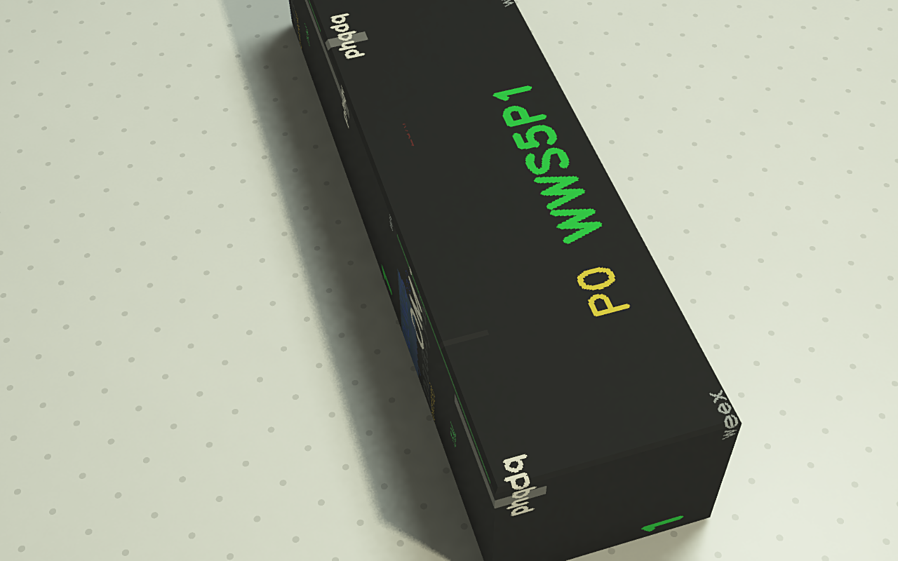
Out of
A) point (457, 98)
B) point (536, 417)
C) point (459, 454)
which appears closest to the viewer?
point (536, 417)

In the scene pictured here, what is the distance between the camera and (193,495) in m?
0.269

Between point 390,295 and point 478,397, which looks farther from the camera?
point 390,295

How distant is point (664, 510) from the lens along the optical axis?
25.3 cm

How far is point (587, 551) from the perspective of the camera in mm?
257

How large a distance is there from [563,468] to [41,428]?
127 millimetres

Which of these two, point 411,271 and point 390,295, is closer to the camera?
point 411,271

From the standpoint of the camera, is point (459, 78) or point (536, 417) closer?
point (536, 417)

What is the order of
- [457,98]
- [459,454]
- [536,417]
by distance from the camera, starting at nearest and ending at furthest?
[536,417], [459,454], [457,98]

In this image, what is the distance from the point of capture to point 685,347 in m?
0.243

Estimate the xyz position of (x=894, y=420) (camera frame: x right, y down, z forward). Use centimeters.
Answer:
(10.2, 3.2, 27.9)

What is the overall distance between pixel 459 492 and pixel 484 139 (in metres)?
0.080

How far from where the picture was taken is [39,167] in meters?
0.331

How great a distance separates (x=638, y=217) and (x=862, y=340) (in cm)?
6.4

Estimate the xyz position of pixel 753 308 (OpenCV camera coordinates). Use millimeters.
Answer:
(74, 7, 299)

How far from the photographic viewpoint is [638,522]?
25.4 cm

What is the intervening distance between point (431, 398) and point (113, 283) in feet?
0.295

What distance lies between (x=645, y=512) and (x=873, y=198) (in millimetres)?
121

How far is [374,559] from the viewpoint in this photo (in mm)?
259

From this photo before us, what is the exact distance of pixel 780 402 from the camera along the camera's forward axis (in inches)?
11.10

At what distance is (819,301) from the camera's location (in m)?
0.300

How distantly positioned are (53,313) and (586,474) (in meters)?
0.145

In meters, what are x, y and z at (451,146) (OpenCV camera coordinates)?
(0.001, -0.030, 0.278)
